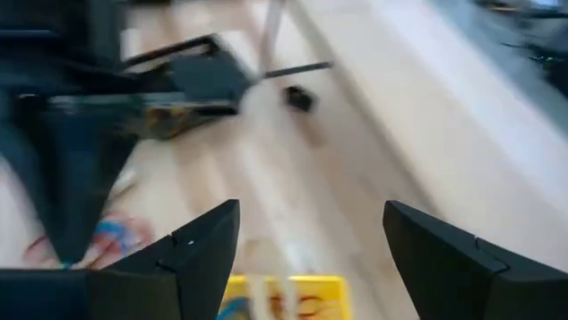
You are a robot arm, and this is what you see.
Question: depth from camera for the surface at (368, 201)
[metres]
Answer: 0.386 metres

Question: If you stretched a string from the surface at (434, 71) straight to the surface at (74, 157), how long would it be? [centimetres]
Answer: 33.4 centimetres

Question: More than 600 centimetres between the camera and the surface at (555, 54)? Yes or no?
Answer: no

